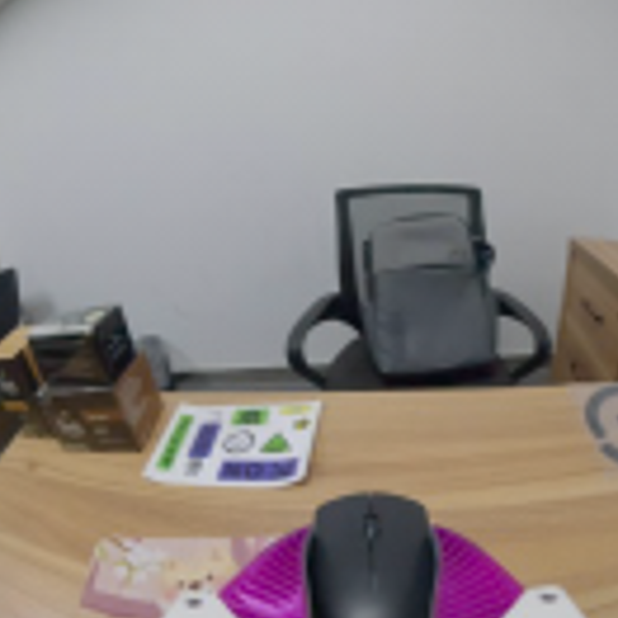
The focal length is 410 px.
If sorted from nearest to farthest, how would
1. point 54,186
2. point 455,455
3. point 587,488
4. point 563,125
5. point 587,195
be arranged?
1. point 587,488
2. point 455,455
3. point 563,125
4. point 587,195
5. point 54,186

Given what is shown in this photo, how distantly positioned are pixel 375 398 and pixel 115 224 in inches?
63.69

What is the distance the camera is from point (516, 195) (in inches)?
54.31

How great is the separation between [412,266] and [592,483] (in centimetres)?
76.3

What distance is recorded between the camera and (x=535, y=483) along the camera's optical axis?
33.7 centimetres

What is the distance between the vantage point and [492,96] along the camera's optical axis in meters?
1.245

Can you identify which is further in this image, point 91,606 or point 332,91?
point 332,91

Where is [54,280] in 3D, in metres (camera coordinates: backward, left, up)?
(-1.865, 1.357, 0.206)

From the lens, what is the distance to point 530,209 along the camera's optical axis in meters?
1.390

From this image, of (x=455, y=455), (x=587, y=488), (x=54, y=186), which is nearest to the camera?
(x=587, y=488)

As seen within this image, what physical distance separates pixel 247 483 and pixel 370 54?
1.423 m

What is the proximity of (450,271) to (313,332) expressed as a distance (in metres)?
0.893

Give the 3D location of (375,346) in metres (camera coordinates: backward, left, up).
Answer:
(-1.010, -0.162, -0.091)

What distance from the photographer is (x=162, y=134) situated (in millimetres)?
1499

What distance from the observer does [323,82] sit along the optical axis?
134.2cm

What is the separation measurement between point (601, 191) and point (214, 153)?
1.513m

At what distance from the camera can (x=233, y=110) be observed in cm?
143.1

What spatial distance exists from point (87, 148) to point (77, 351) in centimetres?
156.7

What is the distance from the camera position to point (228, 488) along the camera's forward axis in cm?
40.3

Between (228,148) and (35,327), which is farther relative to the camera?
(228,148)

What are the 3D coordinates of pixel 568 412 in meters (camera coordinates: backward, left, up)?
(-0.416, -0.311, -0.118)

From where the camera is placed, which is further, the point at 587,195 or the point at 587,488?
the point at 587,195

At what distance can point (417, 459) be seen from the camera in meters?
0.401
